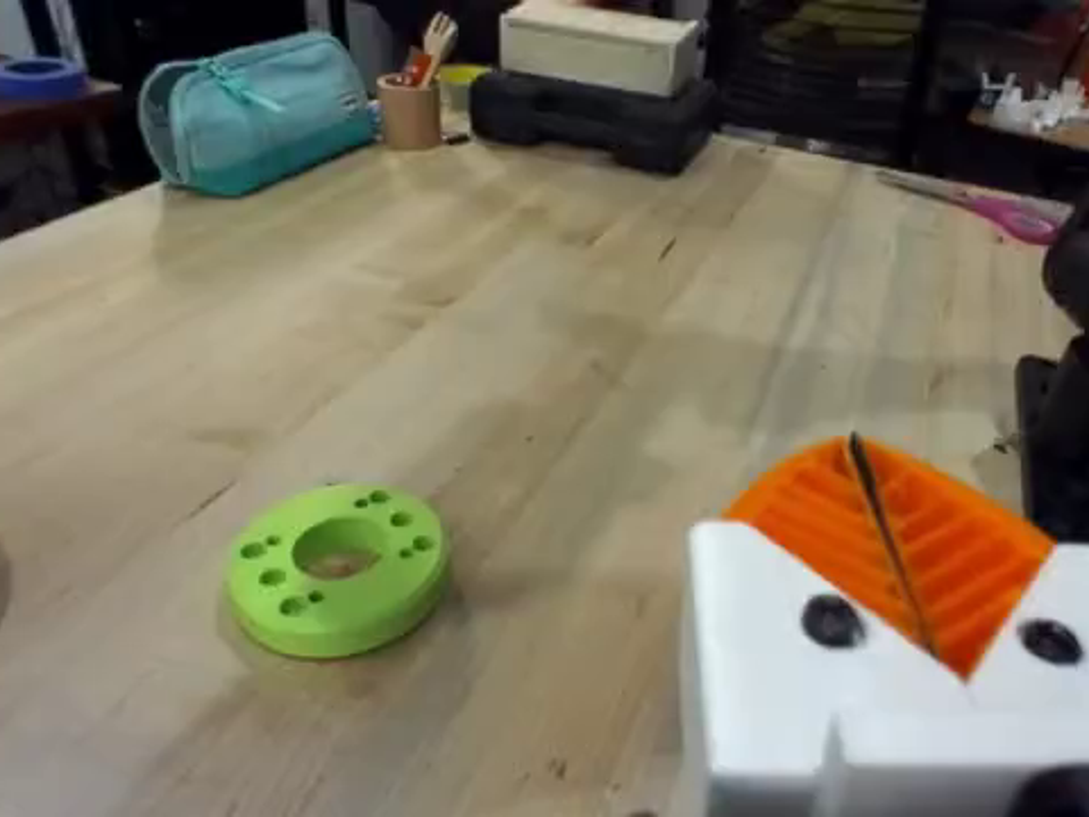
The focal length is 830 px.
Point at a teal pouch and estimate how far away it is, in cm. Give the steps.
Position in the image: (250, 103)
Edges: (243, 48), (286, 175)
Size in the image = √((286 − 243)² + (175 − 48)²) = 134 px
True size ≈ 10.8 cm
Distance from the camera = focal length × true size ÷ size in the image = 830 × 10.8 ÷ 134 = 66.9 cm
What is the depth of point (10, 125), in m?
1.081
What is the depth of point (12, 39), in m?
2.173
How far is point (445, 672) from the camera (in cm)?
32.6
